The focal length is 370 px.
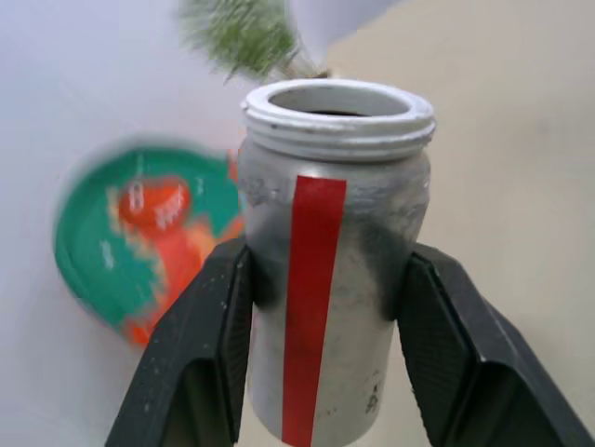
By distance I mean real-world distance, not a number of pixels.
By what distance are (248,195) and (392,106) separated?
3.9 centimetres

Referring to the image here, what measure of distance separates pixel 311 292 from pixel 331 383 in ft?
0.096

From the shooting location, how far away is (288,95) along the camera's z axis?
8.5cm

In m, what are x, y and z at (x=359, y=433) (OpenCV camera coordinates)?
(0.017, 0.059, 0.103)

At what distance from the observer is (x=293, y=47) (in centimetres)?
48.1

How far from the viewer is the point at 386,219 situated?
6.9 centimetres

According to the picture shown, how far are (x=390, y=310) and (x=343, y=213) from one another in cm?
3.3

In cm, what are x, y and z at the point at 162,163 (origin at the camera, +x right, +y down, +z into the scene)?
(-16.5, -7.5, 44.7)

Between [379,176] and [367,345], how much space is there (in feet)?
0.141

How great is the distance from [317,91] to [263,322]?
0.057 meters

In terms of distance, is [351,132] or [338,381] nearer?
[351,132]

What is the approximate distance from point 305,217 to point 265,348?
42 millimetres

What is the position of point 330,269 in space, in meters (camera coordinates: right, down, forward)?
(0.006, 0.009, 0.073)

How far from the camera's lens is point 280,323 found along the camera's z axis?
8.4cm

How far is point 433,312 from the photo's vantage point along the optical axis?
0.070m

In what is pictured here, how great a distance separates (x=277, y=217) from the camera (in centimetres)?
7.1

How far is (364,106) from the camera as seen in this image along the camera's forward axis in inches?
3.49

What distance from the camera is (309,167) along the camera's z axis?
0.216 feet

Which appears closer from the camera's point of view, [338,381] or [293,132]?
[293,132]

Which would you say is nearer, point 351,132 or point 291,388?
point 351,132

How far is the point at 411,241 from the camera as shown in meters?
0.079
